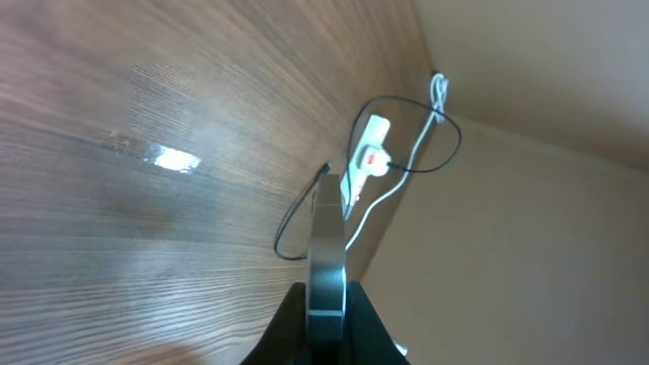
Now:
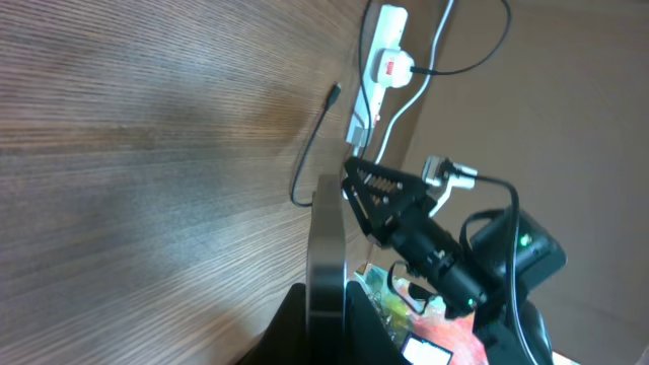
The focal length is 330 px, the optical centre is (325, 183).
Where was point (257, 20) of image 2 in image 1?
[280, 106]
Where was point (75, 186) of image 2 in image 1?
[137, 183]
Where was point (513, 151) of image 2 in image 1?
[473, 253]
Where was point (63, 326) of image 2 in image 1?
[84, 291]
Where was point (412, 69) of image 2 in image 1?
[388, 164]
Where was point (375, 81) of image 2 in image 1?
[359, 168]
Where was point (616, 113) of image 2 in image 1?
[556, 232]
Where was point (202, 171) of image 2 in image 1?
[216, 201]
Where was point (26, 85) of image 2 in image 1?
[140, 114]
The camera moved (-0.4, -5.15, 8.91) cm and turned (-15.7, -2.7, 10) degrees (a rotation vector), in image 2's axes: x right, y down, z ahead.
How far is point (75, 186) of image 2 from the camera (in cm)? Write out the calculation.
Same point in image 1: (137, 183)
Lens distortion: small
With the camera's turn undone = (137, 183) rotated by (15.7, 2.7, -10) degrees = (148, 124)
Shift in x = 148 − 75 = 73 px
Pixels from centre = 148 − 325 = -177 px
Depth = (focal length × move right − pixels from centre × move ahead) / shift = (330 × (-0.4) − (-177) × 8.91) / 73 = (-132 − (-1577.07)) / 73 = 1445.07 / 73 = 19.8 cm
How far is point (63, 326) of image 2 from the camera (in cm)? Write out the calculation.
Same point in image 1: (84, 291)
Lens distortion: small
With the camera's turn undone = (84, 291) rotated by (15.7, 2.7, -10) degrees = (134, 230)
Shift in y = 230 − 326 = -96 px
Pixels from centre = 230 − 183 = 47 px
Depth = (focal length × move down − pixels from centre × move ahead) / shift = (330 × (-5.15) − 47 × 8.91) / (-96) = (-1699.5 − 418.77) / (-96) = -2118.27 / (-96) = 22.1 cm
